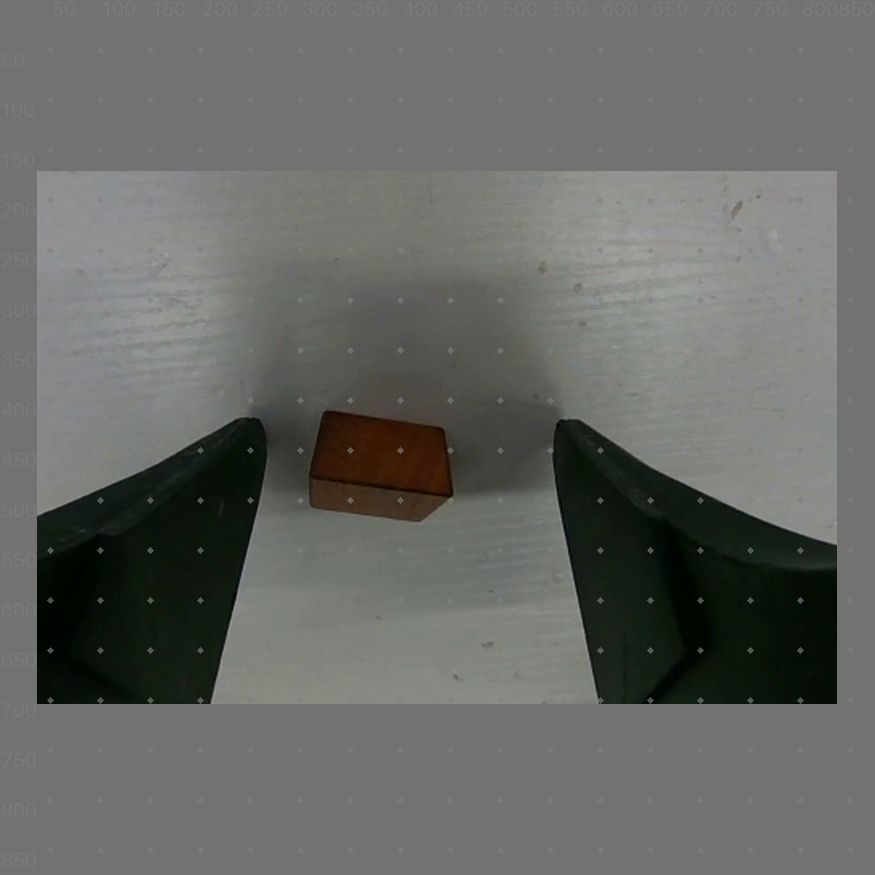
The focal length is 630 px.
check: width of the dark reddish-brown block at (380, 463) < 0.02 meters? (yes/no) no
